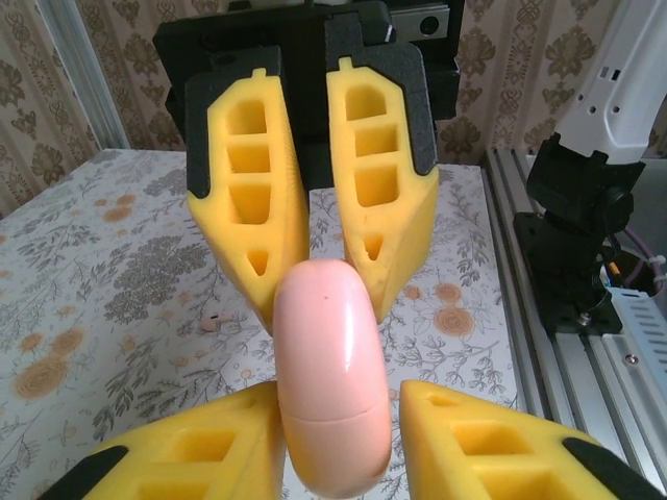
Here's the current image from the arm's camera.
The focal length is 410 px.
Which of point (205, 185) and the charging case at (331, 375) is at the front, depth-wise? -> the charging case at (331, 375)
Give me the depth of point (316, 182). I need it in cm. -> 16.4 cm
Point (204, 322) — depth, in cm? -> 42.1 cm
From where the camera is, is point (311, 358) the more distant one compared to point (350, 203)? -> no
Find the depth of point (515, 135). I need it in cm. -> 69.1 cm
